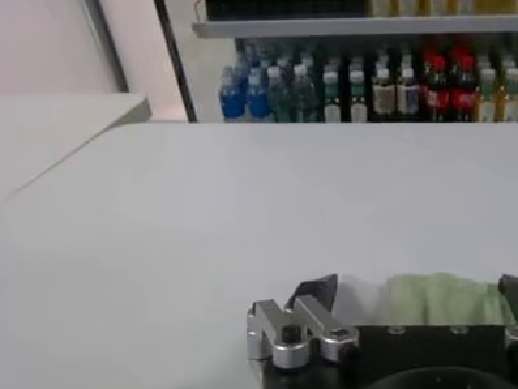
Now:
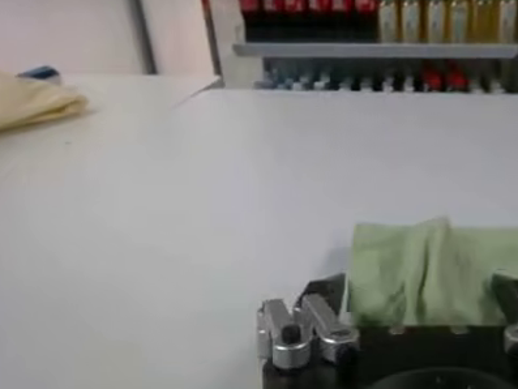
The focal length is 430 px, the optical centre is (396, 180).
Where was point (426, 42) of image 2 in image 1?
[426, 14]
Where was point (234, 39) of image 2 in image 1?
[194, 17]
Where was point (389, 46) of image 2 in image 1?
[382, 20]
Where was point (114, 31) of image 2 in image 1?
[59, 7]
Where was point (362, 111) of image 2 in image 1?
[350, 168]
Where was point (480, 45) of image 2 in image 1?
[492, 16]
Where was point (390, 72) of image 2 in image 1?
[385, 50]
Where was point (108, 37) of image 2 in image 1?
[54, 13]
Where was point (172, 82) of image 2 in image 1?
[68, 109]
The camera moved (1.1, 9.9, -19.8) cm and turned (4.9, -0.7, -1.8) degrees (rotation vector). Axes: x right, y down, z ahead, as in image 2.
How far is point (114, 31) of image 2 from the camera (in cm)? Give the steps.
Same point in image 1: (59, 7)
Lens distortion: small
With the camera's turn undone = (59, 7) rotated by (-4.9, 0.7, 1.8) degrees = (82, 40)
Shift in x = 82 − 114 = -32 px
Pixels from centre = 82 − 396 = -314 px
Depth = (focal length × move right − pixels from centre × move ahead) ÷ shift = (430 × 1.1 − (-314) × (-19.8)) ÷ (-32) = (473 − 6217.2) ÷ (-32) = -5744.2 ÷ (-32) = 179.5 cm
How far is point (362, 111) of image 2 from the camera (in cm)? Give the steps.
Same point in image 1: (350, 168)
Lens distortion: small
With the camera's turn undone = (350, 168) rotated by (-4.9, 0.7, 1.8) degrees = (355, 203)
Shift in y = 203 − 111 = 92 px
Pixels from centre = 203 − 180 = 23 px
Depth = (focal length × move down − pixels from centre × move ahead) ÷ shift = (430 × 9.9 − 23 × (-19.8)) ÷ 92 = (4257 − (-455.4)) ÷ 92 = 4712.4 ÷ 92 = 51.2 cm
